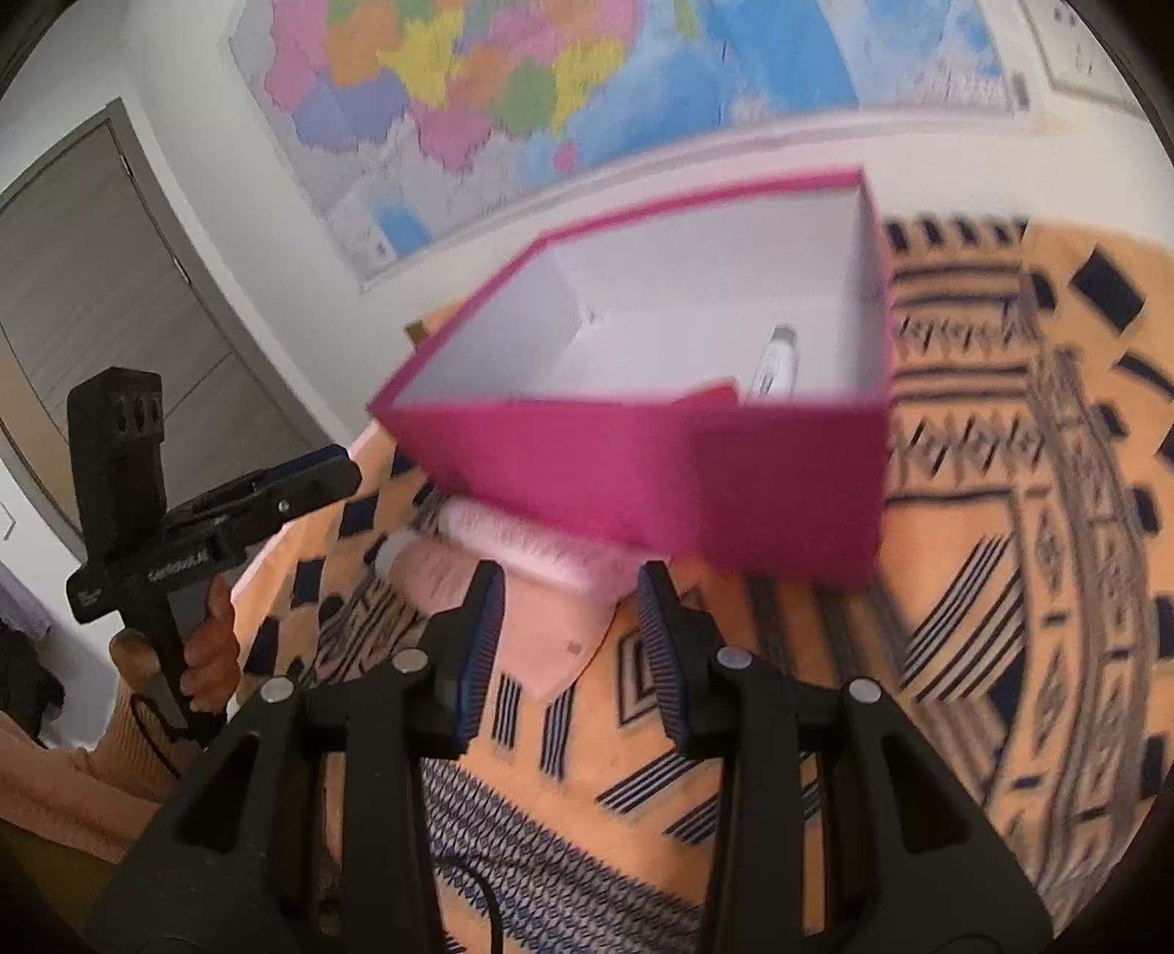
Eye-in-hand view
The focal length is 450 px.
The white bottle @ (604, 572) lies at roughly 203 mm from the camera.
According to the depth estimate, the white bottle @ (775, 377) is 239 mm from the camera.
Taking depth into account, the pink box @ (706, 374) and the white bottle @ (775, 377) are 70 mm apart.
